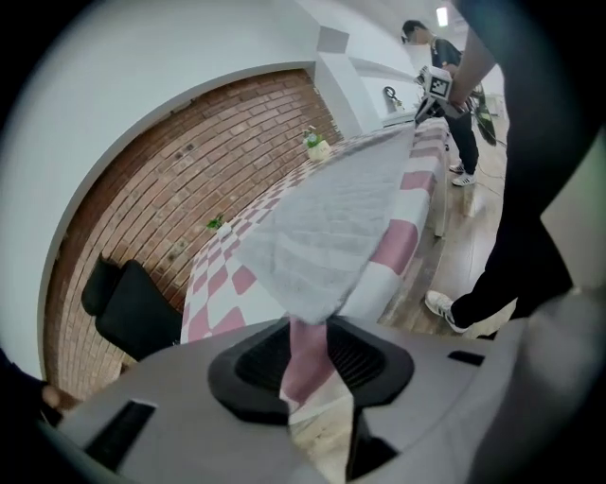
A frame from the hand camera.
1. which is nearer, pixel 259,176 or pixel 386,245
pixel 386,245
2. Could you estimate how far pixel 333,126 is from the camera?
99.3 centimetres
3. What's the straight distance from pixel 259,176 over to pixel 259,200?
22.0 centimetres
